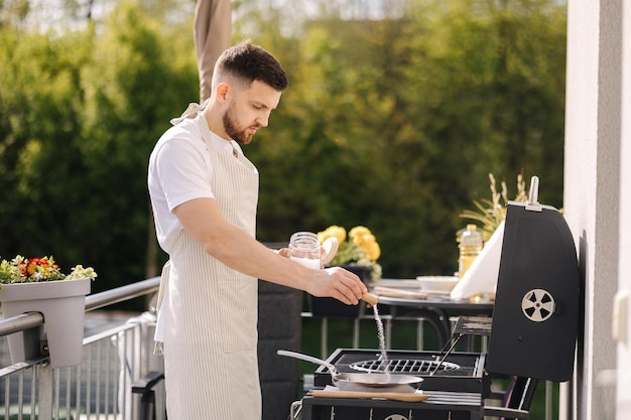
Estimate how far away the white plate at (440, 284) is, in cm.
387.5
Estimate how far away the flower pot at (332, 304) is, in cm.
441.0
